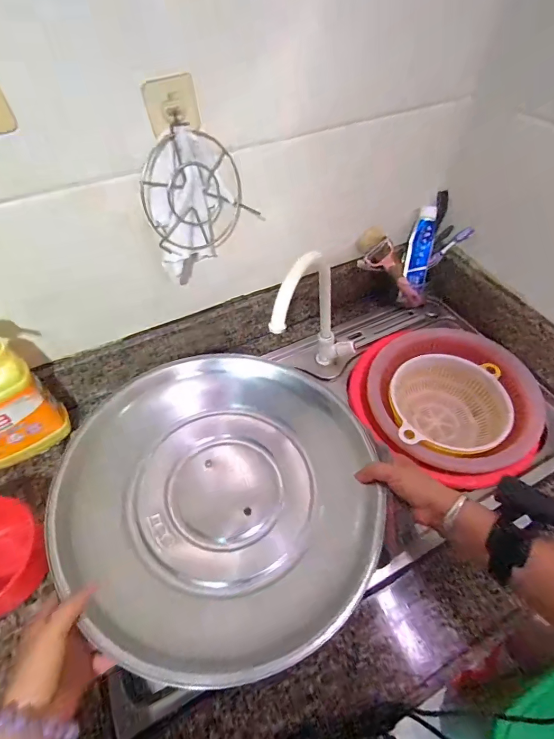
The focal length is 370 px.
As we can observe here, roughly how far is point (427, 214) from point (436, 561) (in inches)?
24.25

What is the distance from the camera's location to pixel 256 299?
706 millimetres

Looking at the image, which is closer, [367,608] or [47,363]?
[367,608]

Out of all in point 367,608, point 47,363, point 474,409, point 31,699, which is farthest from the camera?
point 474,409

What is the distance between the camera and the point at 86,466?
468mm

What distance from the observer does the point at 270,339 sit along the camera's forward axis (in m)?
0.778

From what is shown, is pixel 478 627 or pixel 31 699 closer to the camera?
pixel 31 699

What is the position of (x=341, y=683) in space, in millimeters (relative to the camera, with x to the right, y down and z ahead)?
(75, 368, 434)

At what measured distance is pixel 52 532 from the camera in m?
0.412

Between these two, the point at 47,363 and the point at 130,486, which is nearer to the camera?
the point at 130,486

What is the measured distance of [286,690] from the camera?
1.416ft

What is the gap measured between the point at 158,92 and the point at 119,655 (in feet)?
1.968

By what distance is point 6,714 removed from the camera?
295mm

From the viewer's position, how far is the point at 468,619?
0.470 metres

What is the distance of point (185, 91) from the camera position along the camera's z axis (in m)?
0.437

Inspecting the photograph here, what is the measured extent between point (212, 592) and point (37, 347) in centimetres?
45.7

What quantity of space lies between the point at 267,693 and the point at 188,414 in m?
0.355

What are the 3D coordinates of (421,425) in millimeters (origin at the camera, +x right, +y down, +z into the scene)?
(278, 108, 711)

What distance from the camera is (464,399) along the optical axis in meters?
0.718

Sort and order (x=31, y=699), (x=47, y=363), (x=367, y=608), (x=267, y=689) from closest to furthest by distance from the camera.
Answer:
(x=31, y=699), (x=267, y=689), (x=367, y=608), (x=47, y=363)

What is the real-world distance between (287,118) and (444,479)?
0.619 m

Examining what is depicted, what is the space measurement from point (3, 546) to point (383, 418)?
23.97 inches

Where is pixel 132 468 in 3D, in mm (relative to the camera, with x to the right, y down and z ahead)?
(-195, 134, 499)
